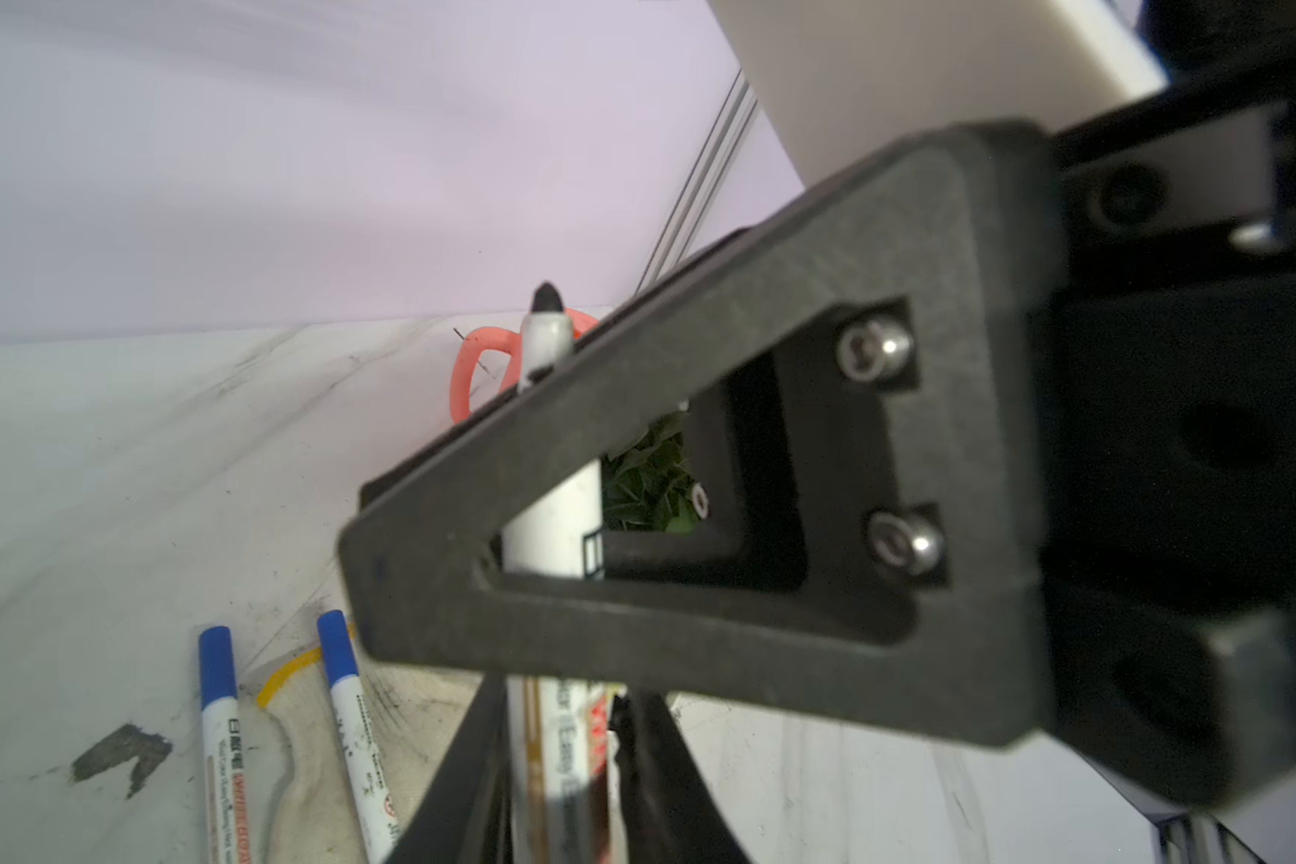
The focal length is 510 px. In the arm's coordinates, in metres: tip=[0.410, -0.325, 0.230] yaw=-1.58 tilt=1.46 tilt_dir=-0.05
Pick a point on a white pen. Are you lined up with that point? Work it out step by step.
White pen: at (566, 742)
Spot straight below the gripper: (570, 699)
Offset right in the image ≈ -0.006 m
Offset up in the image ≈ -0.015 m
Image right, in the arm's axes = (cos(yaw), sin(yaw)) = (cos(-1.58), sin(-1.58)) = (-0.009, -1.000)
Image up, in the arm's axes = (-sin(yaw), cos(yaw)) = (1.000, -0.009)
Move = offset right · image right + offset up · image up = -0.006 · (-0.009, -1.000) + (-0.015) · (1.000, -0.009) = (-0.015, 0.006) m
Target = tip + move = (0.410, -0.325) + (-0.015, 0.006) = (0.395, -0.319) m
Distance to move = √((-0.015)² + 0.006²) = 0.016 m
Lined up (within 0.02 m)? 0.016 < 0.02, so yes
